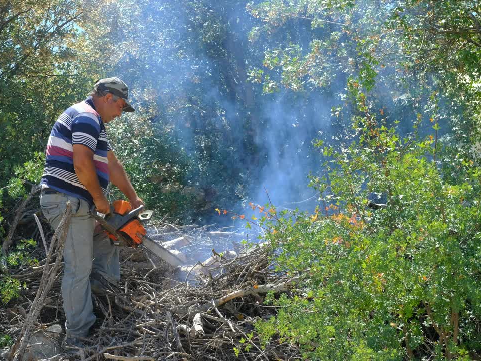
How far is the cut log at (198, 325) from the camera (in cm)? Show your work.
Edge pixels: (197, 312), (197, 336)
Real size ≈ 18.0 cm
Apparent size = 336 - 312 = 24 px
Focal length ≈ 570 px
Distance from the camera = focal length × real size / apparent size = 570 × 18.0 / 24 = 427.5 cm
